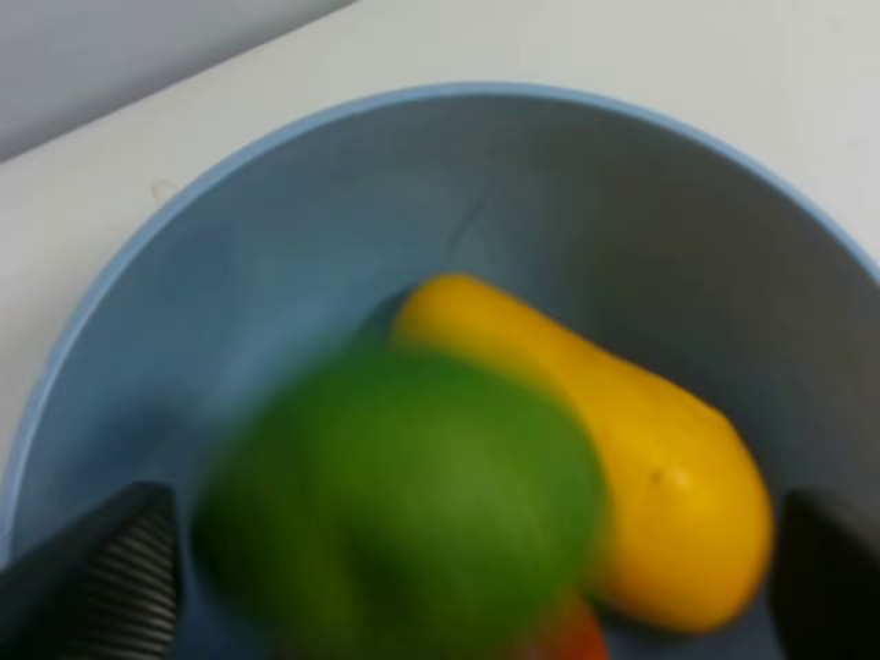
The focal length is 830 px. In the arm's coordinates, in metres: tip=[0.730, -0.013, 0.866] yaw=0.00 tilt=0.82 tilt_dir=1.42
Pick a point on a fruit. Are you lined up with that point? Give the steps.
Fruit: pixel (685, 564)
Going straight down, the gripper lands at: (391, 613)
Offset right in the picture ≈ 0.050 m
Offset up in the picture ≈ 0.002 m
Picture right, in the arm's axes = (cos(yaw), sin(yaw)) = (cos(0.00), sin(0.00)) = (1.000, 0.000)
Picture up, in the arm's axes = (-sin(yaw), cos(yaw)) = (0.000, 1.000)
Move = offset right × picture right + offset up × picture up = 0.050 × (1.000, 0.000) + 0.002 × (0.000, 1.000) = (0.050, 0.002) m
Target = tip + move = (0.730, -0.013) + (0.050, 0.002) = (0.780, -0.011) m
Length of the move = √(0.050² + 0.002²) = 0.050 m
Lined up (within 0.02 m)? 0.050 ≥ 0.02, so no
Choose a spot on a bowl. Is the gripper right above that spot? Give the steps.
Bowl: pixel (697, 233)
Going straight down, the gripper lands at: (391, 613)
Offset right in the picture ≈ 0.062 m
Offset up in the picture ≈ 0.078 m
Picture right, in the arm's axes = (cos(yaw), sin(yaw)) = (cos(0.00), sin(0.00)) = (1.000, 0.000)
Picture up, in the arm's axes = (-sin(yaw), cos(yaw)) = (0.000, 1.000)
Move = offset right × picture right + offset up × picture up = 0.062 × (1.000, 0.000) + 0.078 × (0.000, 1.000) = (0.062, 0.078) m
Target = tip + move = (0.730, -0.013) + (0.062, 0.078) = (0.792, 0.065) m
Length of the move = √(0.062² + 0.078²) = 0.100 m
Lined up (within 0.02 m)? 0.100 ≥ 0.02, so no
